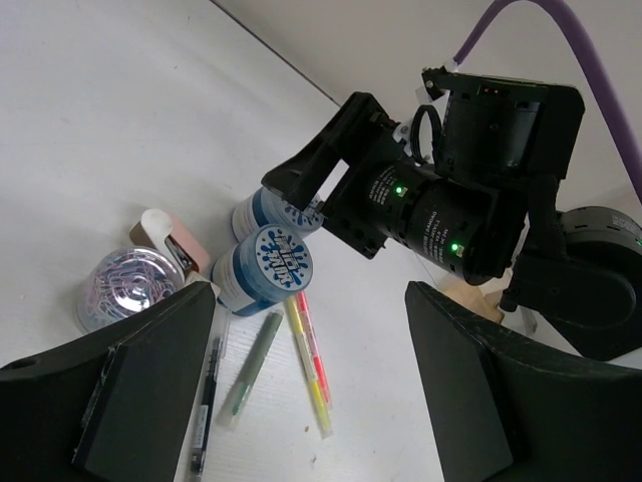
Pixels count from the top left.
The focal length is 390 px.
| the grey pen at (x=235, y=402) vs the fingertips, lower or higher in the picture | lower |
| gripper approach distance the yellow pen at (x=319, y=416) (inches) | 1.1 |
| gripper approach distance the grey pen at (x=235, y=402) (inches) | 0.8 |
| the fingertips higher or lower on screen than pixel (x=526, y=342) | higher |
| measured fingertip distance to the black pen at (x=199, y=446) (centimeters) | 20.5 |
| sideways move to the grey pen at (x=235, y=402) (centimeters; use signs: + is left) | 6.6 |
